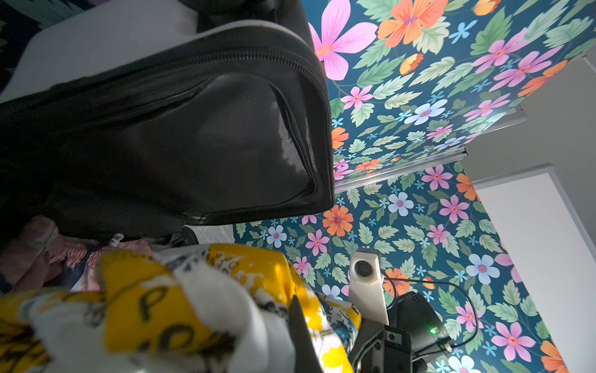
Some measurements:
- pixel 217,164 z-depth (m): 0.277
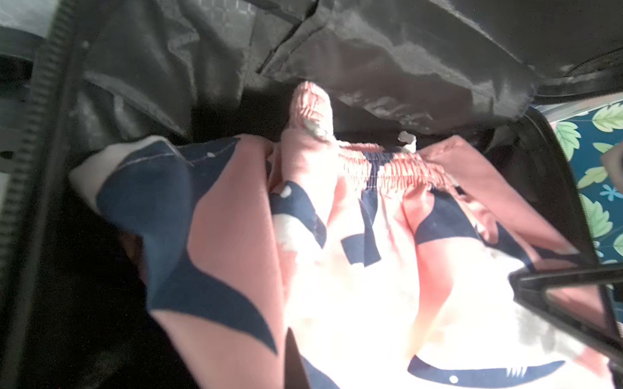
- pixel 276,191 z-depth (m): 0.111
